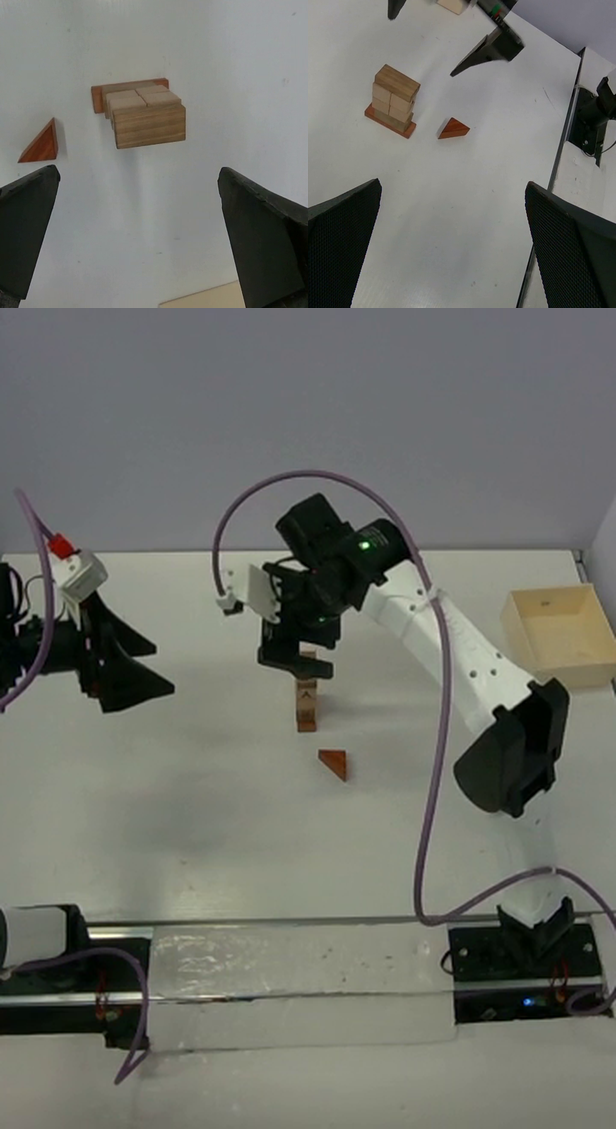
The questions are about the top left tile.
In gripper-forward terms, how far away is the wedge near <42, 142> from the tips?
Approx. 11.2 cm.
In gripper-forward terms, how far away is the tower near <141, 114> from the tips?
Approx. 7.8 cm.
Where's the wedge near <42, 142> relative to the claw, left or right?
Left, no doubt.
